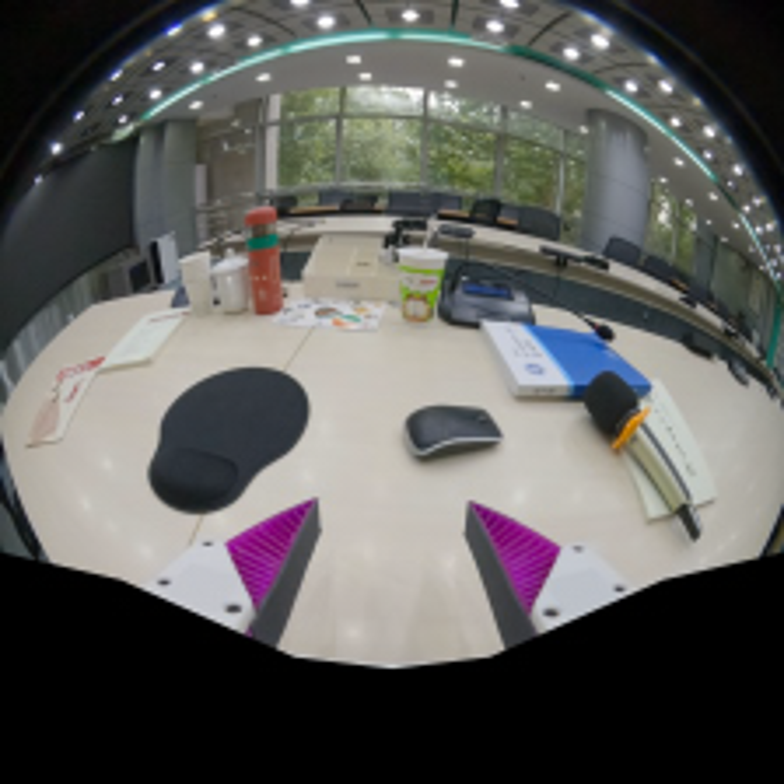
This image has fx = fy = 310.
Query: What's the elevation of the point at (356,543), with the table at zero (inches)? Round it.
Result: 0 in
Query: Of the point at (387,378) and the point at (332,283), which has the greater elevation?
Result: the point at (332,283)
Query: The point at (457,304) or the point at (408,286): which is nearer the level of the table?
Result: the point at (457,304)
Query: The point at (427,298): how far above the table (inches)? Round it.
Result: 2 in
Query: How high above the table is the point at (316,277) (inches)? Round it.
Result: 2 in
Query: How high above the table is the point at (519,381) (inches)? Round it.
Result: 1 in
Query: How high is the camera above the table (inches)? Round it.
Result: 10 in
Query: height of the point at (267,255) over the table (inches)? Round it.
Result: 5 in
